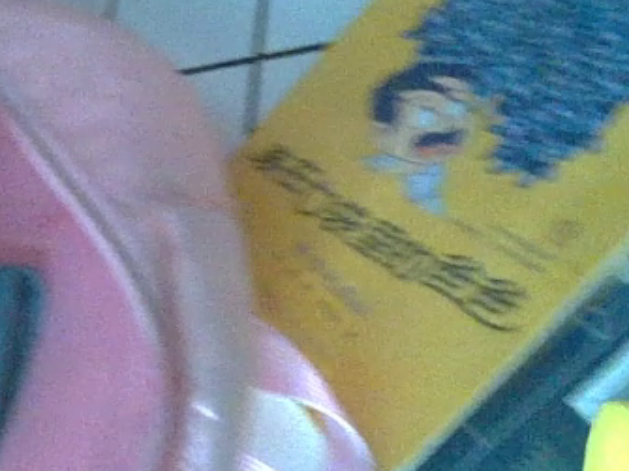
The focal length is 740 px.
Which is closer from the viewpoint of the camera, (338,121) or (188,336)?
(188,336)

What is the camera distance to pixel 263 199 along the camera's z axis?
0.998ft

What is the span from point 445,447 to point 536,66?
0.134 meters

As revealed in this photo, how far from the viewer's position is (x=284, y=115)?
31.3 cm

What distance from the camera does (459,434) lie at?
9.96 inches

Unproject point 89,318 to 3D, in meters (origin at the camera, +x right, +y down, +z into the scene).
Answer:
(-0.077, 0.029, 0.250)

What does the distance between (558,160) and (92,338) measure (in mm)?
167

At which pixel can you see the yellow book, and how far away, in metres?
(509,147), 0.267 metres

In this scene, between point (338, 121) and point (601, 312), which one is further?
point (338, 121)

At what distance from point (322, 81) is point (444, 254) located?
0.306 ft

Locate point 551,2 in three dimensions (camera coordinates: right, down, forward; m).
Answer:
(0.085, -0.085, 0.277)

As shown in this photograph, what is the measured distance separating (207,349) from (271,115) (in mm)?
141

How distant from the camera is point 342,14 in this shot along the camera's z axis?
1.088ft

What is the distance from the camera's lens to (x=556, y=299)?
0.243 meters

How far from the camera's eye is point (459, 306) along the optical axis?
0.840ft

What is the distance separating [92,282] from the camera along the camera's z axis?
0.824 feet

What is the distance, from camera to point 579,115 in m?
0.259

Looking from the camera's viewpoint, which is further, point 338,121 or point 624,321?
point 338,121
